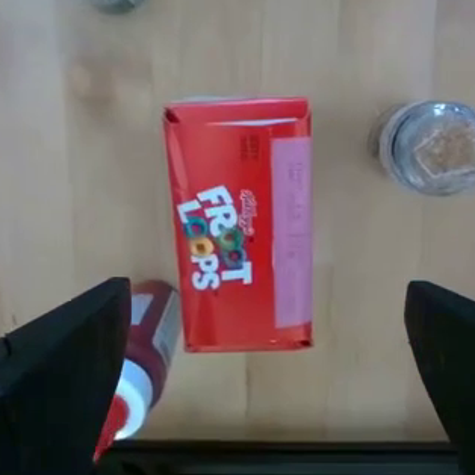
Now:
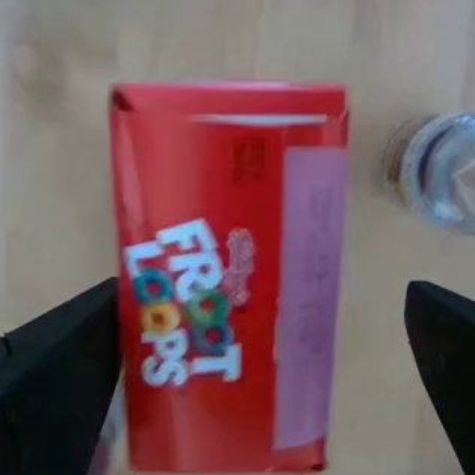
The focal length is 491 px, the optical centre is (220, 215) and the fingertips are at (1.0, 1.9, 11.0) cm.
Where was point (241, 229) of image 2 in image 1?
[246, 190]
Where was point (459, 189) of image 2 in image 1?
[418, 160]
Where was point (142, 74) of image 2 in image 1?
[173, 85]
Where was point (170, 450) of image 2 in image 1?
[210, 330]
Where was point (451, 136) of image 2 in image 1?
[411, 121]
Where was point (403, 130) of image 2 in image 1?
[383, 117]
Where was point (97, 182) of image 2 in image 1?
[143, 170]
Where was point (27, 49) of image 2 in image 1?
[85, 72]
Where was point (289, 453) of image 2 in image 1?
[286, 331]
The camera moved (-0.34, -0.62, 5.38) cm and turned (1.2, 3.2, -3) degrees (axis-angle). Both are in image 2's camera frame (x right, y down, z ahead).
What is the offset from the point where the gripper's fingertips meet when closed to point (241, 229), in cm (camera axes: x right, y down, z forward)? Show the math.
In image 1: (246, 190)
Lens distortion: small
With the camera's turn undone = (246, 190) rotated by (-1.2, -3.2, 3) degrees = (220, 201)
Shift in y = 201 - 229 = -28 px
Pixels from centre = 201 - 215 = -14 px
Depth = (focal length × move down - pixels from centre × move ahead) / shift = (491 × (-0.62) - (-14) × 5.38) / (-28) = (-304.42 - (-75.32)) / (-28) = -229.1 / (-28) = 8.2 cm
Right of the camera = (x - centre x) × depth / focal length = (241 - 220) × 8.2 / 491 = 0.4 cm
Down from the camera = (y - centre y) × depth / focal length = (229 - 215) × 8.2 / 491 = 0.2 cm
From the fingertips = (right, down, depth) - fingertips = (0.4, 0.2, 8.2) - (1.0, 1.9, 11.0) = (-0.6, -1.7, -2.8) cm
Is that point where the fingertips would close? no
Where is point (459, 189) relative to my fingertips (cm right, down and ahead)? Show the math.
In image 1: (418, 160)
Lens distortion: small
With the camera's turn undone = (418, 160) rotated by (-1.2, -3.2, 3) degrees = (389, 181)
Shift in x = 389 - 459 = -70 px
Pixels from centre = 389 - 220 = 169 px
Depth = (focal length × move right - pixels from centre × move ahead) / shift = (491 × (-0.34) - 169 × 5.38) / (-70) = (-166.94 - 909.22) / (-70) = -1076.16 / (-70) = 15.4 cm
Right of the camera = (x - centre x) × depth / focal length = (459 - 220) × 15.4 / 491 = 7.5 cm
Down from the camera = (y - centre y) × depth / focal length = (189 - 215) × 15.4 / 491 = -0.8 cm
From the fingertips = (right, down, depth) - fingertips = (7.5, -0.8, 15.4) - (1.0, 1.9, 11.0) = (6.5, -2.7, 4.4) cm
Is that point where the fingertips would close? no
